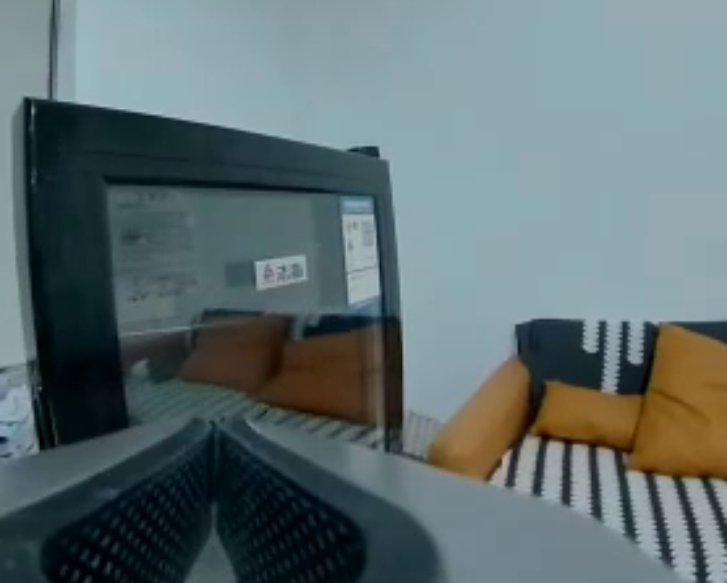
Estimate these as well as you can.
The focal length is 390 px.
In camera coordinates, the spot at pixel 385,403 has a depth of 1.5 feet.
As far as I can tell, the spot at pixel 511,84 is 4.2 feet from the camera.
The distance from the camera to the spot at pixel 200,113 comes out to 4.0 feet.
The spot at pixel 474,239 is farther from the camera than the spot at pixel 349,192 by 3.5 feet.
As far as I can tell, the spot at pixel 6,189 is 2.8 feet from the camera.
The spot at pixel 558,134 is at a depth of 4.1 feet.
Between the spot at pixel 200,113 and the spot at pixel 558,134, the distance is 4.0 feet.
